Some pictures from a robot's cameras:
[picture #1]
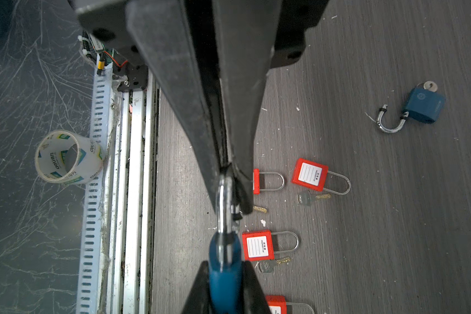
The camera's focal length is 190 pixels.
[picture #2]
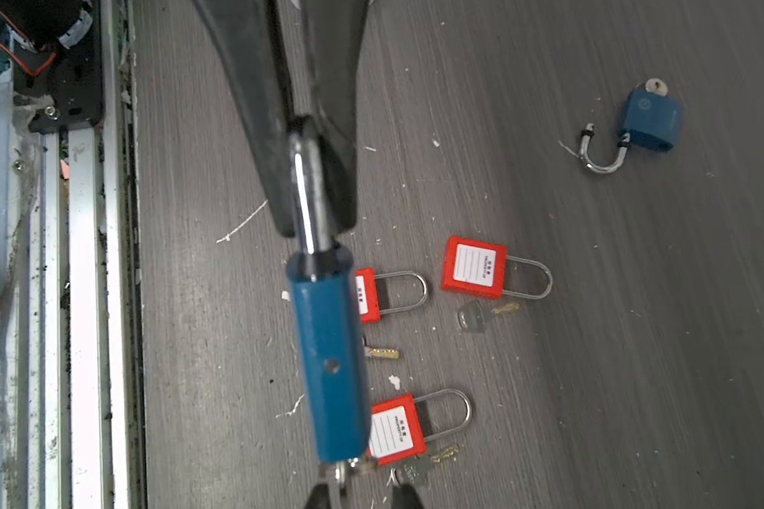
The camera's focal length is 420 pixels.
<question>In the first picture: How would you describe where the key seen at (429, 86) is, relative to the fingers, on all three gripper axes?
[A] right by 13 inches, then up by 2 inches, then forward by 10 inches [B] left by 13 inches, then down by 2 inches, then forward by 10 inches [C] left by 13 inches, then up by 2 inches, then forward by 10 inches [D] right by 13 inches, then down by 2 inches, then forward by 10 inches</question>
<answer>[A]</answer>
